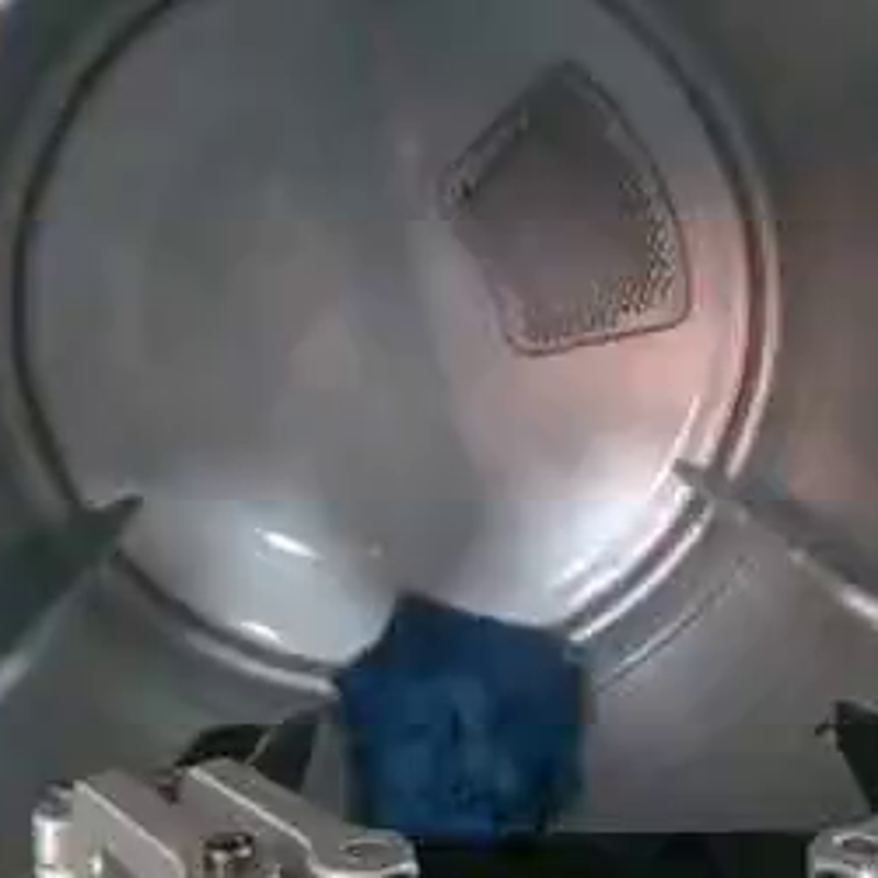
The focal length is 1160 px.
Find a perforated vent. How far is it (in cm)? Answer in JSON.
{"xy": [557, 204], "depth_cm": 13.7}
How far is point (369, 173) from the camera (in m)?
0.134
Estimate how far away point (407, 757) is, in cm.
11.6
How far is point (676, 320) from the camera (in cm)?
13.8
